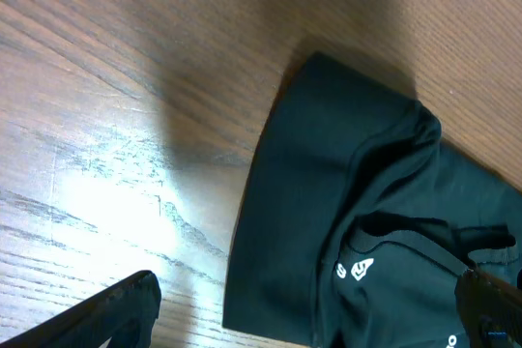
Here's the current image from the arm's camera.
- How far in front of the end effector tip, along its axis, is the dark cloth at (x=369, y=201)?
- 11.5cm
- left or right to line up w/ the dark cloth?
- Right
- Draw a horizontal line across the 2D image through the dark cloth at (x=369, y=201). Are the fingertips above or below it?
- Below
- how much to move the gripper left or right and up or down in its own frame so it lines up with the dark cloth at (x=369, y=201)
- Right by 4.2cm, down by 3.9cm
